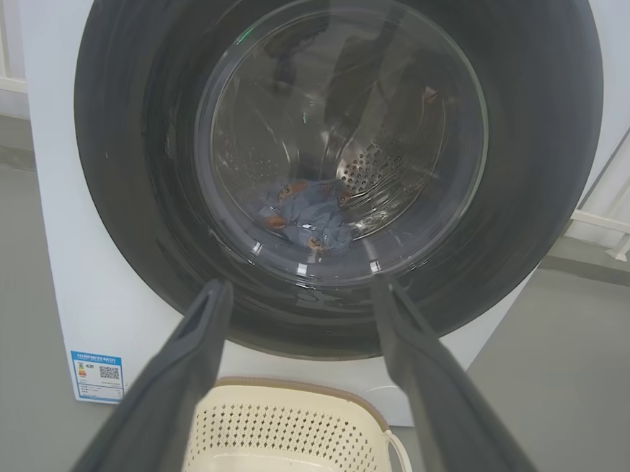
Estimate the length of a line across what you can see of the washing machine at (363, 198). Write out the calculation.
Physical size ≈ 52.9 cm
Edges: (41, 198), (579, 198)
Size in the image = 579 - 41 = 538 px
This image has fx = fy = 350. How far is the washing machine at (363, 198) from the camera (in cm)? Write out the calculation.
Depth = focal length * physical size / size in the image = 350 * 52.9 / 538 = 34.4 cm
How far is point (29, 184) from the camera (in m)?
0.95
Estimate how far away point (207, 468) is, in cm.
47.4
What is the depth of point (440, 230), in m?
0.40
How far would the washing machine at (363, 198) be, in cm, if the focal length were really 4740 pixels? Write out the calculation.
Depth = focal length * physical size / size in the image = 4740 * 52.9 / 538 = 466.1 cm
